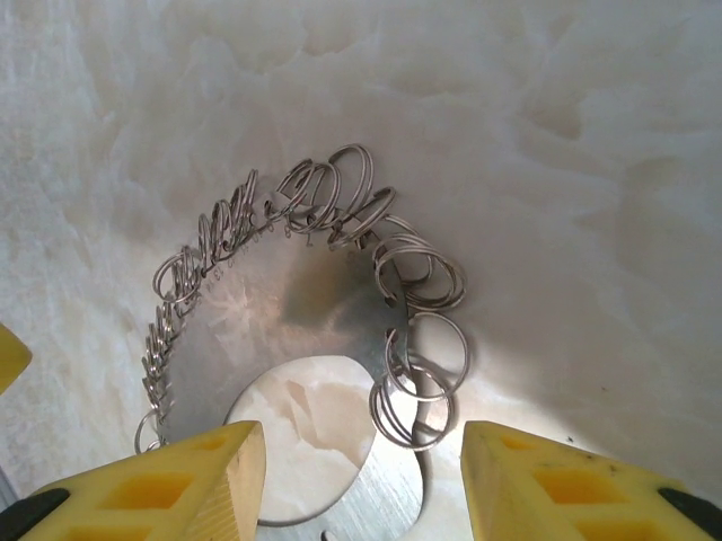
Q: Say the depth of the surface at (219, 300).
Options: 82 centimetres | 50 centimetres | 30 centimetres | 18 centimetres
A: 18 centimetres
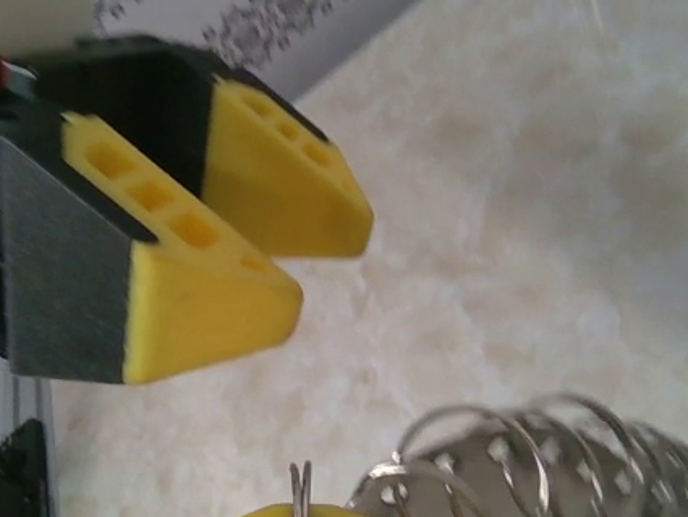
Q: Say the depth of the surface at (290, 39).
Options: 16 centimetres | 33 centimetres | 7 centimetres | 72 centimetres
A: 72 centimetres
